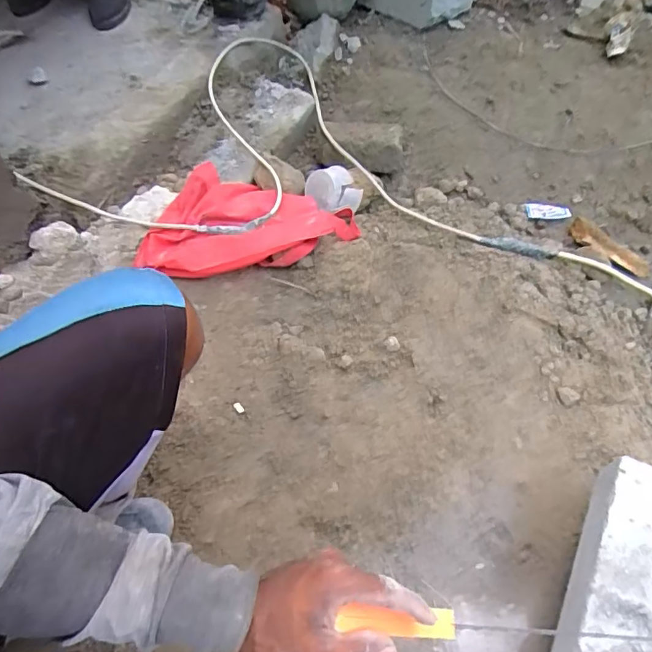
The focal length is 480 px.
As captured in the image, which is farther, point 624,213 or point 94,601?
point 624,213

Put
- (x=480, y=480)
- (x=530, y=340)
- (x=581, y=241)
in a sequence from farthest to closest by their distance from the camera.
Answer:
(x=581, y=241), (x=530, y=340), (x=480, y=480)

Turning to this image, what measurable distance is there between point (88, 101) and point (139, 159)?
23.8 centimetres

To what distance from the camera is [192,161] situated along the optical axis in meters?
1.119

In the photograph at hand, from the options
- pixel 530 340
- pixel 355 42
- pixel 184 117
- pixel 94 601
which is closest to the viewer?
pixel 94 601

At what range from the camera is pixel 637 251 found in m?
0.959

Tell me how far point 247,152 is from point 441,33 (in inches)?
25.07

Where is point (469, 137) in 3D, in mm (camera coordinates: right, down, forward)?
(337, -441, 1128)

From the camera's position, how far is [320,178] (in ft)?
3.404

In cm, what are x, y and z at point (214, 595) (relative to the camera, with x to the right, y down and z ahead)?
(-8.2, 19.7, 35.2)

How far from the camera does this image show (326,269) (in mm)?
892

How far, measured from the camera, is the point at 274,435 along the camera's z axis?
0.754 m

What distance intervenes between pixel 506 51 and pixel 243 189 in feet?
2.630

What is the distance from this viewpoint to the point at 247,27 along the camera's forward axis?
118.4 centimetres

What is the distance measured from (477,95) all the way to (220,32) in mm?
659

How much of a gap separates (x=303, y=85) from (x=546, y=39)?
2.159ft

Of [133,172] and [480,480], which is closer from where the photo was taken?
[480,480]

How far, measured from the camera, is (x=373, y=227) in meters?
0.992

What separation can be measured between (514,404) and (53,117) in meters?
1.163

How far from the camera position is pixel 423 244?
965 mm

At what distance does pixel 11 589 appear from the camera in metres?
0.322

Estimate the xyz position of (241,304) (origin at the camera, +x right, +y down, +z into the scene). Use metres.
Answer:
(-0.158, -0.040, 0.893)

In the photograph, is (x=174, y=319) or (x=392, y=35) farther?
(x=392, y=35)
